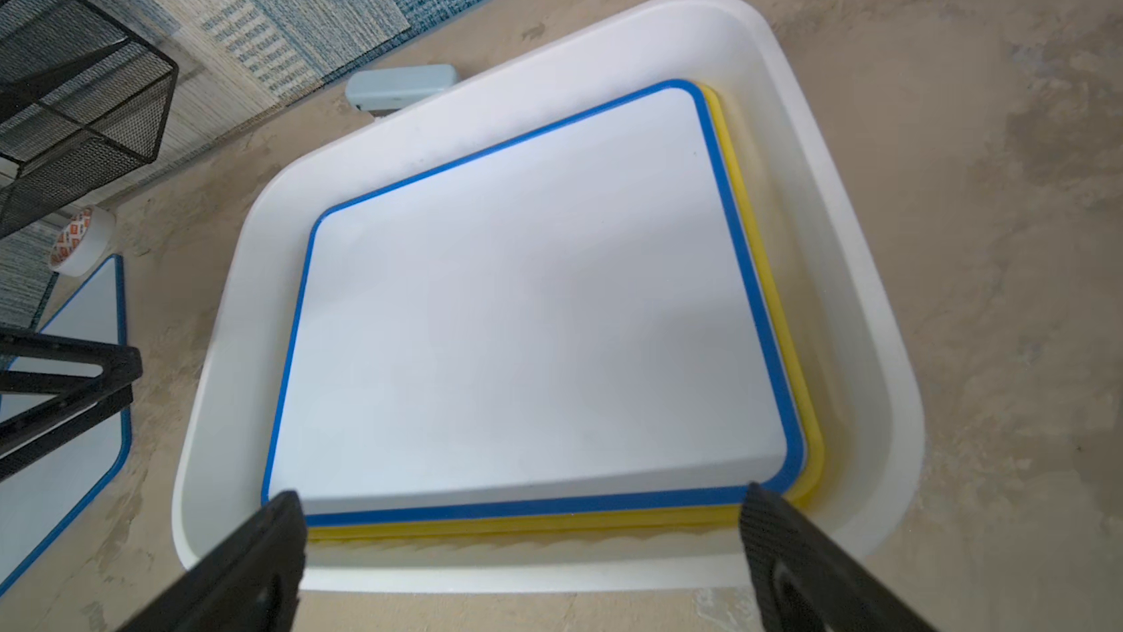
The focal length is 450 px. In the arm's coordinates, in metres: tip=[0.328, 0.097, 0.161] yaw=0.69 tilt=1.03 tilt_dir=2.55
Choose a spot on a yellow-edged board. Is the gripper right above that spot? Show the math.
Yellow-edged board: pixel (764, 260)
Going straight down, the gripper lands at: (652, 530)
Offset right in the image ≈ 0.068 m
Offset up in the image ≈ 0.109 m
Image right, in the arm's axes = (cos(yaw), sin(yaw)) = (cos(0.69), sin(0.69)) = (0.771, 0.637)
Image up, in the arm's axes = (-sin(yaw), cos(yaw)) = (-0.637, 0.771)
Move = offset right × image right + offset up × image up = 0.068 × (0.771, 0.637) + 0.109 × (-0.637, 0.771) = (-0.017, 0.127) m
New position = tip + move = (0.328, 0.097) + (-0.017, 0.127) = (0.311, 0.224) m
Length of the move = √((-0.017)² + 0.127²) = 0.128 m
Lined up (within 0.02 m)? 0.128 ≥ 0.02, so no
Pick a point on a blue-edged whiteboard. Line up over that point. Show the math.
Blue-edged whiteboard: pixel (531, 314)
Going straight down, the gripper lands at: (652, 530)
Offset right in the image ≈ -0.056 m
Offset up in the image ≈ 0.102 m
Image right, in the arm's axes = (cos(yaw), sin(yaw)) = (cos(0.69), sin(0.69)) = (0.771, 0.637)
Image up, in the arm's axes = (-sin(yaw), cos(yaw)) = (-0.637, 0.771)
Move = offset right × image right + offset up × image up = -0.056 × (0.771, 0.637) + 0.102 × (-0.637, 0.771) = (-0.108, 0.043) m
New position = tip + move = (0.328, 0.097) + (-0.108, 0.043) = (0.220, 0.140) m
Length of the move = √((-0.108)² + 0.043²) = 0.116 m
Lined up before the move (within 0.02 m)? 0.116 ≥ 0.02, so no
